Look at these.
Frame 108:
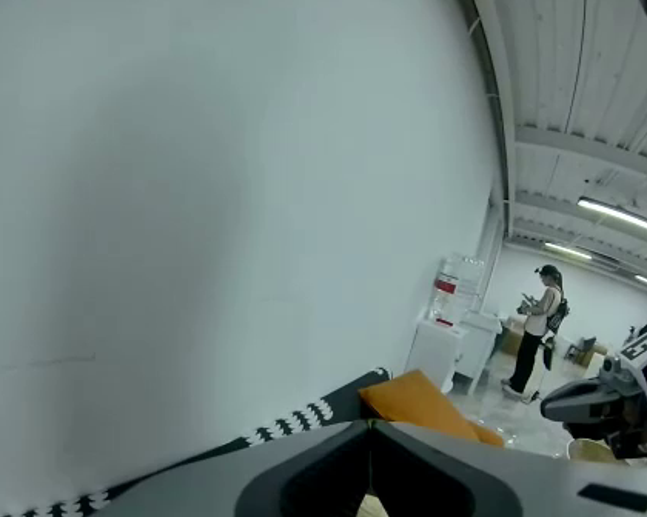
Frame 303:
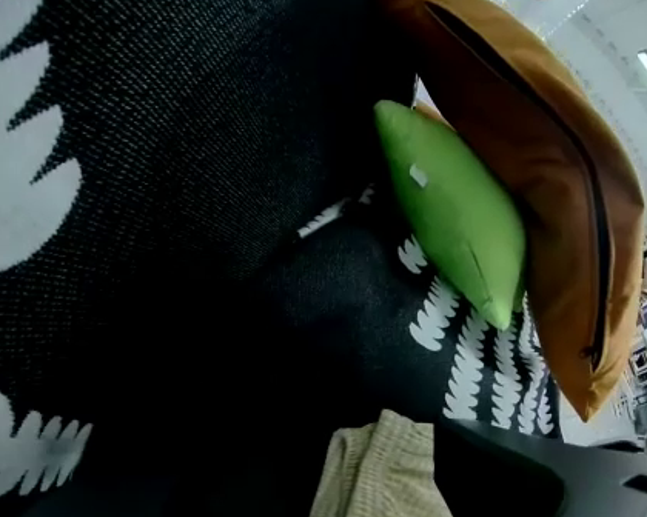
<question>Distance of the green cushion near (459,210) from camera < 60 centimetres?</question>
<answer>yes</answer>
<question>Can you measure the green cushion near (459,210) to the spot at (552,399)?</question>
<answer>34.9 centimetres</answer>
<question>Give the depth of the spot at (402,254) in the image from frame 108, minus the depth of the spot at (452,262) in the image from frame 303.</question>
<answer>71.0 centimetres</answer>
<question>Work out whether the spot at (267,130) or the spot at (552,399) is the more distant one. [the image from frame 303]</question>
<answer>the spot at (552,399)</answer>
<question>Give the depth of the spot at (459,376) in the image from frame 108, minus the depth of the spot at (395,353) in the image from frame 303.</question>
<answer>197.1 centimetres</answer>
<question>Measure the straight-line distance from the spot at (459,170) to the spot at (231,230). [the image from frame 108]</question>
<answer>142.2 centimetres</answer>
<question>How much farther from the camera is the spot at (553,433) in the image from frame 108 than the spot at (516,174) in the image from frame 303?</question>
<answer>94.6 centimetres</answer>
